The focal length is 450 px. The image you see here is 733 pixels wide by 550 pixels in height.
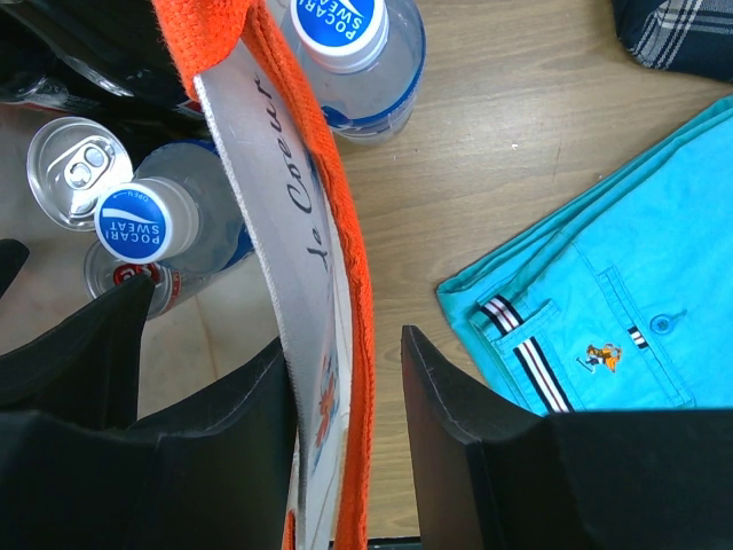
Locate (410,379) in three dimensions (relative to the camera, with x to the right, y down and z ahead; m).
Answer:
(0.011, 0.027, 0.117)

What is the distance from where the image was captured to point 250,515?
0.08 meters

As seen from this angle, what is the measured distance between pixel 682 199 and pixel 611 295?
0.266ft

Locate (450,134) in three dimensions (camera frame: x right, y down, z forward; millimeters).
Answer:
(62, -108, 341)

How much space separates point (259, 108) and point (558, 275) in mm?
264

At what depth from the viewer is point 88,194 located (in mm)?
218

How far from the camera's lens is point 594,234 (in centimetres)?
32.0

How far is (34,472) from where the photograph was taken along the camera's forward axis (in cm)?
3.5

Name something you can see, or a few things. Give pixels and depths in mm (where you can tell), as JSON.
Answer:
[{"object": "orange strap", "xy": [359, 275]}, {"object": "side wall", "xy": [292, 195], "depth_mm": 140}]

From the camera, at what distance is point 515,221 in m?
0.35

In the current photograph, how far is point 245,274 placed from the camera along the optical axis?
37.4 centimetres

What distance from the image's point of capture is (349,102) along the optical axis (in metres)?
0.18

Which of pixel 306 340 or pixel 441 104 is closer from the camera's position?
pixel 306 340

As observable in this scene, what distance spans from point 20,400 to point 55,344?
3.5cm

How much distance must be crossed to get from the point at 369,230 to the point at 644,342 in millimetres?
230

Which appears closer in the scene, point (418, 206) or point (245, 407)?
point (245, 407)

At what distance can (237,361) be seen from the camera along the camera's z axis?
0.39m

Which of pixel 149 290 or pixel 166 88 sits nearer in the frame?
pixel 166 88
